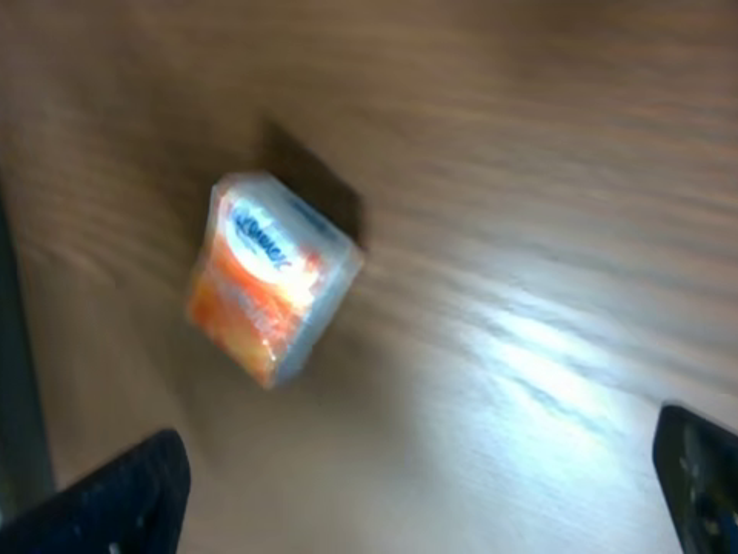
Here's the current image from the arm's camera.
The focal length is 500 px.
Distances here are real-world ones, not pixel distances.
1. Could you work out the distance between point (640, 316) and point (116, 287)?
roughly 298 mm
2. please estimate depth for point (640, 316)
roughly 171 mm
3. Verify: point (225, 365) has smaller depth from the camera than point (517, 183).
no
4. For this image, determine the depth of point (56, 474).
roughly 462 mm
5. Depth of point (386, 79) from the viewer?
roughly 191 mm
